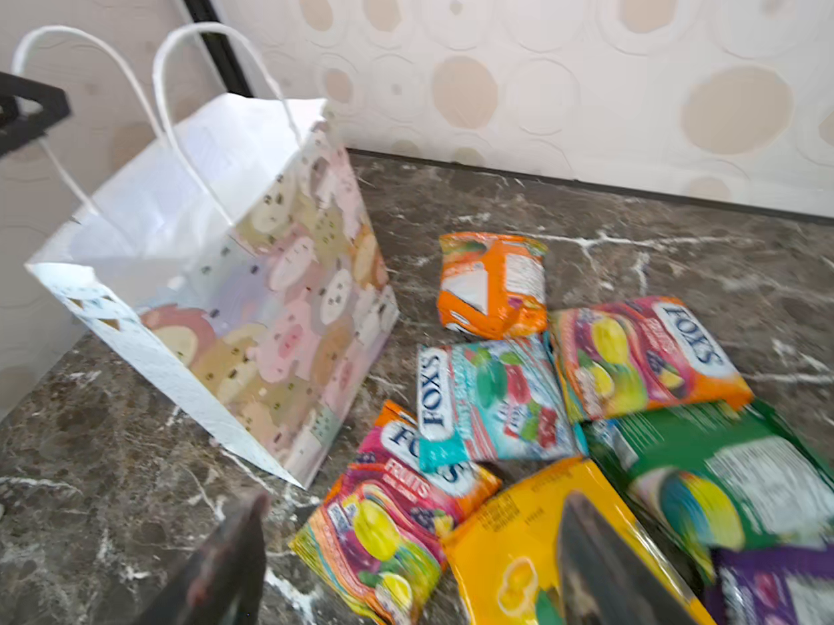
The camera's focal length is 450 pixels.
If one person said the green packet at (712, 466) is left of the orange packet at (494, 275) and another said the orange packet at (494, 275) is left of the green packet at (712, 466), which claim would be wrong, the second claim or the first claim?
The first claim.
If I add a logo on one half, which half keeps it off the green packet at (712, 466), right or left?
Left.
If the photo is cropped starting at the upper edge, would the green packet at (712, 466) be removed before the orange packet at (494, 275)?
No.
